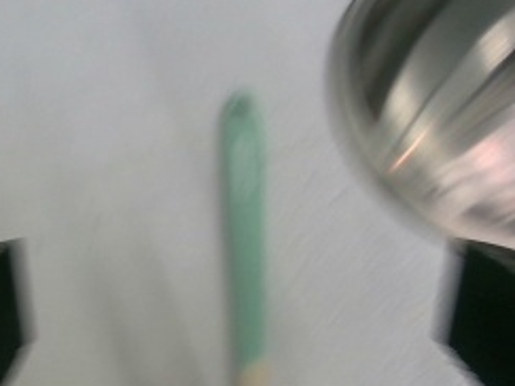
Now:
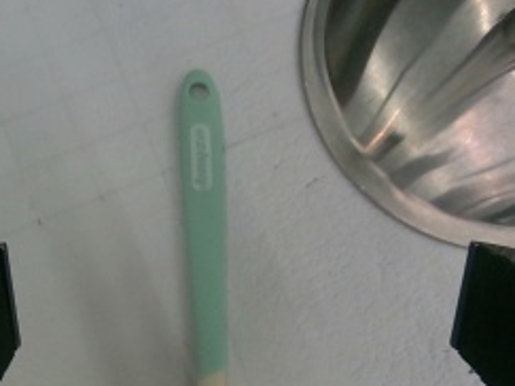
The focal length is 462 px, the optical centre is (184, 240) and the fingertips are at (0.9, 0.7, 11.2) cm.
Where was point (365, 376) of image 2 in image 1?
[395, 371]
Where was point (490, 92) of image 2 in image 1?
[506, 118]
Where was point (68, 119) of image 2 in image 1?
[126, 133]
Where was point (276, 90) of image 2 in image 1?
[311, 110]
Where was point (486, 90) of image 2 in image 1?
[502, 116]
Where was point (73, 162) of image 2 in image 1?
[129, 172]
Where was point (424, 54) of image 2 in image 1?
[444, 83]
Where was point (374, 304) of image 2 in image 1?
[402, 305]
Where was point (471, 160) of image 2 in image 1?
[493, 178]
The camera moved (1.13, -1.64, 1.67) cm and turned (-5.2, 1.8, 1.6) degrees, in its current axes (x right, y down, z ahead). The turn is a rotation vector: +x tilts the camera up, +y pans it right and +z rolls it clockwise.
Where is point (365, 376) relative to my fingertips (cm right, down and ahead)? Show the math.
In image 1: (395, 371)
Lens distortion: small
Corrected for the turn = (395, 371) rotated by (5.2, -1.8, -1.6) degrees = (376, 320)
Parallax in y = 320 - 376 = -56 px
Pixels from centre = 320 - 240 = 80 px
Depth = (focal length * move down - pixels from centre * move ahead) / parallax = (462 * (-1.64) - 80 * 1.67) / (-56) = (-757.68 - 133.6) / (-56) = -891.28 / (-56) = 15.9 cm
Right of the camera = (x - centre x) * depth / focal length = (365 - 184) * 15.9 / 462 = 6.2 cm
Down from the camera = (y - centre y) * depth / focal length = (376 - 240) * 15.9 / 462 = 4.7 cm
Offset = (right, down, depth) - fingertips = (6.2, 4.7, 15.9) - (0.9, 0.7, 11.2) = (5.3, 4.0, 4.7) cm
Is that point where the fingertips would close? no
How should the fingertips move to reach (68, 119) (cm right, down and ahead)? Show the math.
In image 1: (126, 133)
Lens distortion: small
Corrected for the turn = (126, 133) rotated by (5.2, -1.8, -1.6) degrees = (106, 89)
Parallax in x = 106 - 68 = 38 px
Pixels from centre = 106 - 184 = -78 px
Depth = (focal length * move right - pixels from centre * move ahead) / parallax = (462 * 1.13 - (-78) * 1.67) / 38 = (522.06 - (-130.26)) / 38 = 652.32 / 38 = 17.2 cm
Right of the camera = (x - centre x) * depth / focal length = (68 - 184) * 17.2 / 462 = -4.3 cm
Down from the camera = (y - centre y) * depth / focal length = (119 - 240) * 17.2 / 462 = -4.5 cm
Offset = (right, down, depth) - fingertips = (-4.3, -4.5, 17.2) - (0.9, 0.7, 11.2) = (-5.2, -5.2, 6.0) cm
Is that point where the fingertips would close? no
